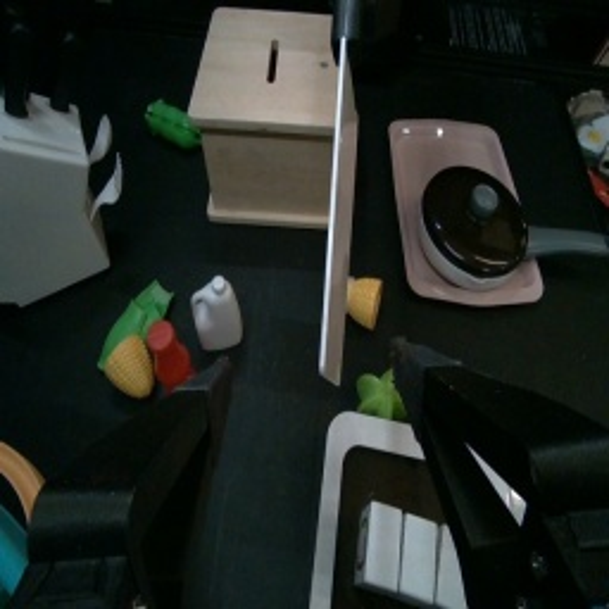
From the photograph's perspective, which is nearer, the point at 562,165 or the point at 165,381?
the point at 165,381

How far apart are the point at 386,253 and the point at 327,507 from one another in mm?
212

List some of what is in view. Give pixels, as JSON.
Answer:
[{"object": "blade", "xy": [331, 227]}]

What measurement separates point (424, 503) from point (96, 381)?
0.938ft

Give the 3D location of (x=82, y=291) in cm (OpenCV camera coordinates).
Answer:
(-22.1, -1.2, 36.7)

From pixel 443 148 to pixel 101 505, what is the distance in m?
0.475

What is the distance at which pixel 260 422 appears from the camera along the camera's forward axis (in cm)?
31.9

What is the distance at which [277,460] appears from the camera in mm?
307

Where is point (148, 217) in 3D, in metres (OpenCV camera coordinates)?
(-0.171, -0.074, 0.406)

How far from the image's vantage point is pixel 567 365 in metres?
0.352

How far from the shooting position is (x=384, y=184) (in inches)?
17.21

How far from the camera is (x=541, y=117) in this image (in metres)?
0.494

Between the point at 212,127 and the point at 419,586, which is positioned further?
the point at 212,127

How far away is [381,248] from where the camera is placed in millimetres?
399

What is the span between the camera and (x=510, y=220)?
1.198 ft

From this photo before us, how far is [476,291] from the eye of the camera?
370 millimetres

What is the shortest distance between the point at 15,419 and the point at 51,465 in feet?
0.160

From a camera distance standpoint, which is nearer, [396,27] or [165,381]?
[165,381]
